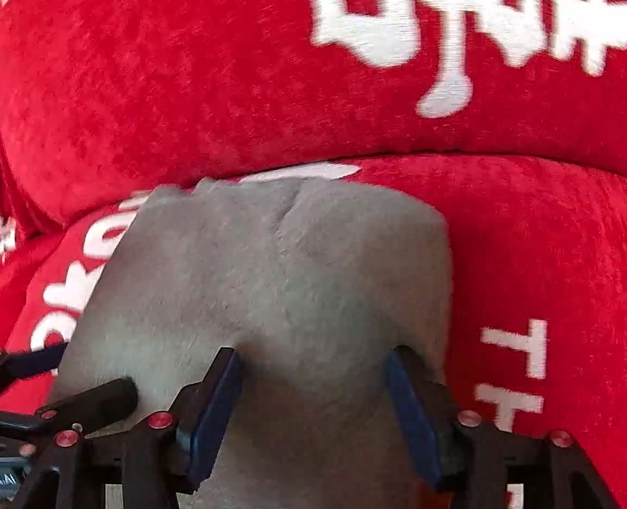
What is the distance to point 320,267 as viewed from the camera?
0.143 meters

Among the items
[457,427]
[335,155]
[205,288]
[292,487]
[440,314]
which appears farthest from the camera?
[335,155]

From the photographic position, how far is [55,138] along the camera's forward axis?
0.762 ft

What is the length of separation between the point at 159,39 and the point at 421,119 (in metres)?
0.168

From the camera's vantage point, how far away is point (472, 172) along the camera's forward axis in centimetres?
20.3

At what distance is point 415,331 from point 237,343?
0.072 m

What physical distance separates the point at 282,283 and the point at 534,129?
0.175 meters

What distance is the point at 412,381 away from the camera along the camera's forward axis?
0.095 metres

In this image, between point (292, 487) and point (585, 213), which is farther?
point (585, 213)

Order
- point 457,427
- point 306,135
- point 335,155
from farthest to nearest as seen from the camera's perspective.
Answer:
1. point 335,155
2. point 306,135
3. point 457,427

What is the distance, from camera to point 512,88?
140 millimetres

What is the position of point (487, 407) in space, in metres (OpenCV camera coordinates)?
(0.074, 0.064, 0.116)

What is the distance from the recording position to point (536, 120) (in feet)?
0.504

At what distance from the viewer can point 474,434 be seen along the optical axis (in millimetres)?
67

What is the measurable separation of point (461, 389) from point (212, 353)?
0.355 feet

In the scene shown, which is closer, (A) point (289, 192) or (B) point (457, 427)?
(B) point (457, 427)

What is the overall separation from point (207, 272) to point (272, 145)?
10.9 centimetres

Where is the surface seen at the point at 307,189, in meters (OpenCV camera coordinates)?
(-0.003, -0.036, 0.181)

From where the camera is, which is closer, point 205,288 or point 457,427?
point 457,427

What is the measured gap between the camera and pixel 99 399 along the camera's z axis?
0.110m

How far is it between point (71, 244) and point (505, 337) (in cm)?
46.0

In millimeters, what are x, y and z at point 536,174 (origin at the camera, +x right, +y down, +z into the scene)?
(151, -56, 184)

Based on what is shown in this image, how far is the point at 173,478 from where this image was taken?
61mm
